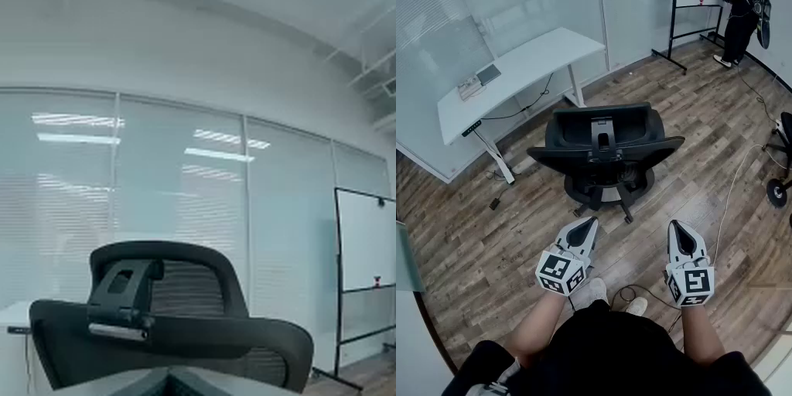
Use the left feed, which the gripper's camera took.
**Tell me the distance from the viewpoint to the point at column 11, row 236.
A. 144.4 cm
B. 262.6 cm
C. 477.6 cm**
A.

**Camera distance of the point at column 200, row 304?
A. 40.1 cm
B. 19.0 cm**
A.

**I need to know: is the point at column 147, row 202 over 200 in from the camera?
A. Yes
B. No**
B.

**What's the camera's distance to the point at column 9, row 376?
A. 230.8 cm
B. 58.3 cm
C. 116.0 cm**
C.

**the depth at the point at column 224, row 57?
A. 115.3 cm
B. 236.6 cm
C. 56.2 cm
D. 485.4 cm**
B.

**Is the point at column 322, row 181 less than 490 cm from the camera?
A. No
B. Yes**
B.

